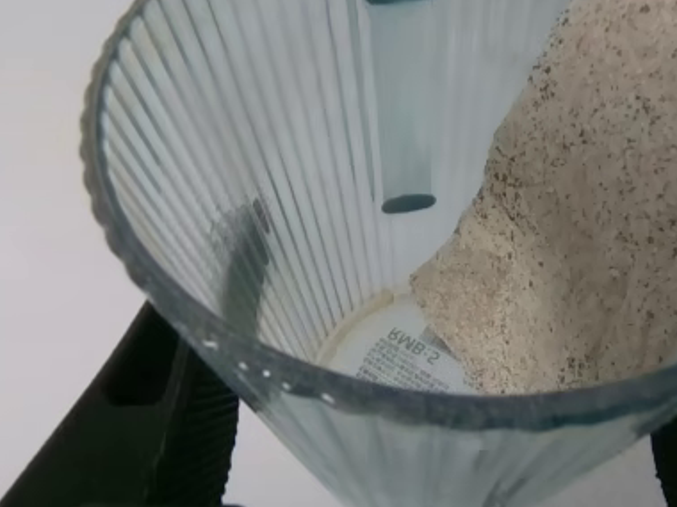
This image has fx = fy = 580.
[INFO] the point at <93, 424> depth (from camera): 7.7 centimetres
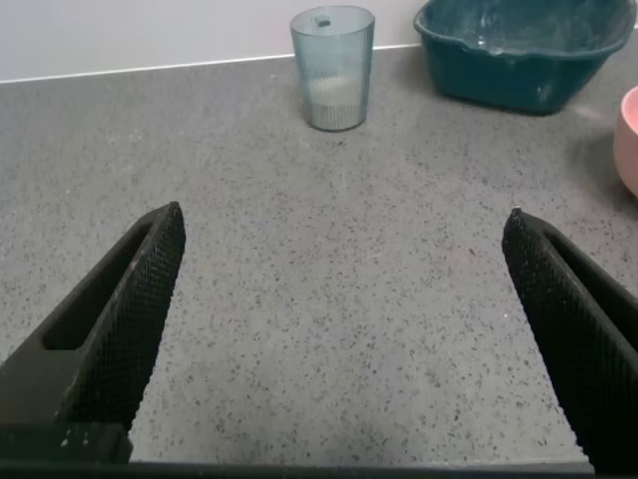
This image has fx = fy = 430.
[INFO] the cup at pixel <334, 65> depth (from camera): 41.5 centimetres
